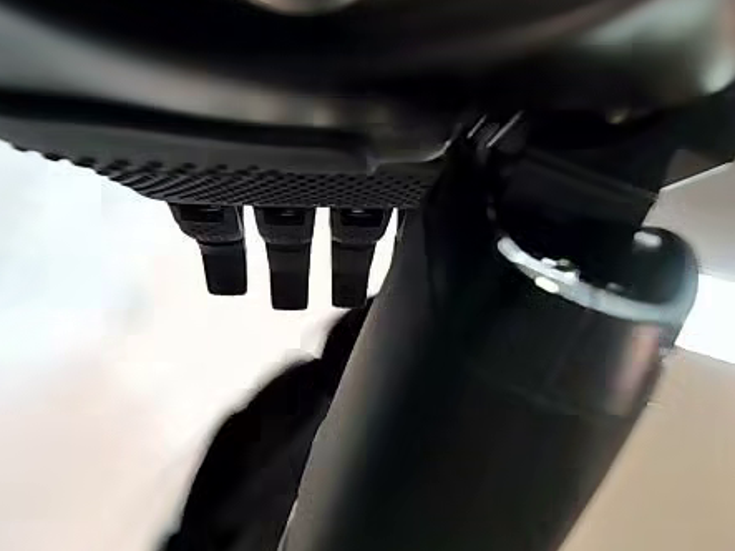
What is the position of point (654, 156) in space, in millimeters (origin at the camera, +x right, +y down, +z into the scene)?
(32, -13, 59)

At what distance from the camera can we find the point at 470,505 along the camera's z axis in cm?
6.3

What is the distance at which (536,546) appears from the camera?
2.58 inches

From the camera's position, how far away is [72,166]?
22.0 cm

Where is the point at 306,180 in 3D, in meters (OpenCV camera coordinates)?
(-0.010, -0.016, 0.084)

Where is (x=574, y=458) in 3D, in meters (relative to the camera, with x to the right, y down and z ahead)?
(0.024, 0.022, 0.060)

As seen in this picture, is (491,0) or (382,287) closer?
(491,0)

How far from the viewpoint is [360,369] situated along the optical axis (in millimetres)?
71

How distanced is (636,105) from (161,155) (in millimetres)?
57

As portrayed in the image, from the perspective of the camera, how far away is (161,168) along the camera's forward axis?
0.238 ft

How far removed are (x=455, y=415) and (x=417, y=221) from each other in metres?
0.024

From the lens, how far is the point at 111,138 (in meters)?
0.062

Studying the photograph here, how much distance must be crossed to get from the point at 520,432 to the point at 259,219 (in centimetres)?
9.7

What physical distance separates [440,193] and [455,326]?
0.056 ft

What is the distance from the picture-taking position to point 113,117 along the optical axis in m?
0.058

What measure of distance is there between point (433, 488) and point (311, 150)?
4.5 cm

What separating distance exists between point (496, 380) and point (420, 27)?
0.124 feet

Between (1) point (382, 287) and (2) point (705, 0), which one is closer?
(2) point (705, 0)

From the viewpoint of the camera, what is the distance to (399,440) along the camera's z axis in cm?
6.4

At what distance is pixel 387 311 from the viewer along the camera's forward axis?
67 mm
